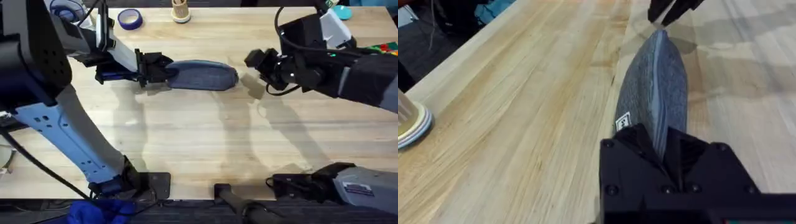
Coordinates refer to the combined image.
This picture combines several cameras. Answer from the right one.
Measured from the camera, the spot at (610, 29) is 0.480 meters away.
Measured from the camera, the spot at (602, 78) is 0.363 meters away.
Measured from the camera, the spot at (497, 112) is 0.317 meters away.
